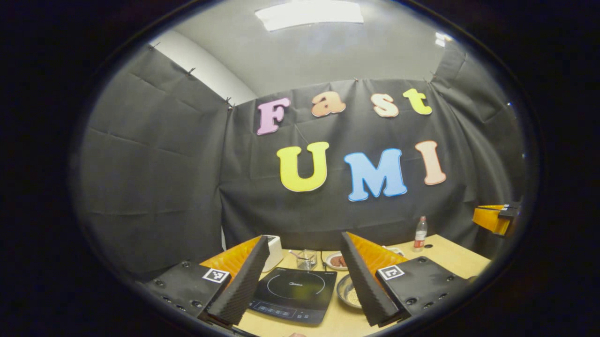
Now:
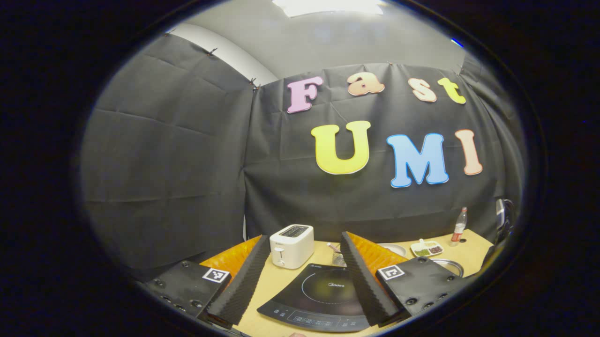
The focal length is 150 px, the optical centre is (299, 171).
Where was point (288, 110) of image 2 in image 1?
[258, 132]
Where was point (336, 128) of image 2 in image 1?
[298, 149]
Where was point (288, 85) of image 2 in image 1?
[259, 106]
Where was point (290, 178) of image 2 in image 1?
[259, 195]
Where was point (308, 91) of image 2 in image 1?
[276, 113]
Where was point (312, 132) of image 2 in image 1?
[277, 153]
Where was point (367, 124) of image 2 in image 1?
[326, 145]
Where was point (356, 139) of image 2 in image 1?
[316, 159]
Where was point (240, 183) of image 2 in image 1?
[216, 199]
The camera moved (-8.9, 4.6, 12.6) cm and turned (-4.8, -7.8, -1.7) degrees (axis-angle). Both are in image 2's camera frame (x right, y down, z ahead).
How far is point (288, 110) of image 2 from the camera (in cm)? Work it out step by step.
Match in image 1: (258, 132)
Lens distortion: too large to triangulate
Estimated depth ≈ 105.3 cm
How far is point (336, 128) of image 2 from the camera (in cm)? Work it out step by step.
Match in image 1: (298, 149)
Lens distortion: too large to triangulate
Estimated depth ≈ 86.1 cm
